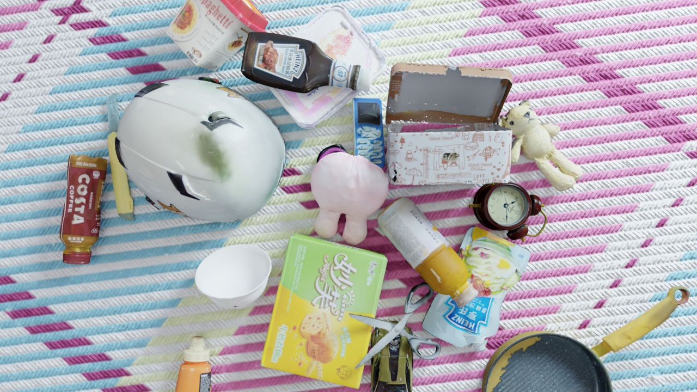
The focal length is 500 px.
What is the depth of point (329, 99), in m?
0.78
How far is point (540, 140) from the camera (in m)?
0.76
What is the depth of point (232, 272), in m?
0.76
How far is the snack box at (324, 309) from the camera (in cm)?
78.9
